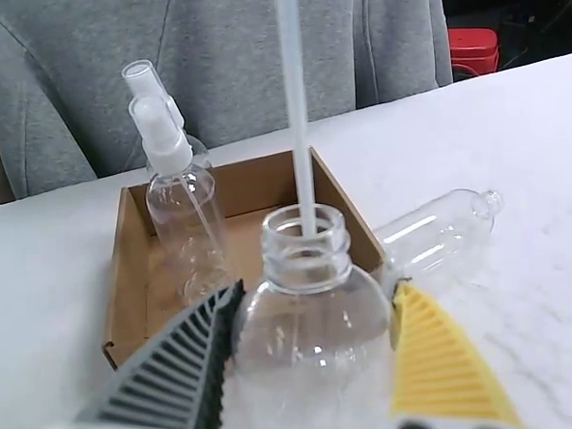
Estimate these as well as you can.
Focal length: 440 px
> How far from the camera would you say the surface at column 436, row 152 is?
43.5 cm from the camera.
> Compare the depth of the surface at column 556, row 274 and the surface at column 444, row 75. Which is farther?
The surface at column 444, row 75.
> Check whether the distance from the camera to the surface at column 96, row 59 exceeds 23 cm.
yep
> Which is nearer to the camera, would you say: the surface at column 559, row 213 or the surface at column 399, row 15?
That would be the surface at column 559, row 213.
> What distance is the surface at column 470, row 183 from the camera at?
The camera is 38.1 cm from the surface at column 470, row 183.
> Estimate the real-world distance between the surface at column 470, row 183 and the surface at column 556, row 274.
About 12.0 cm apart.
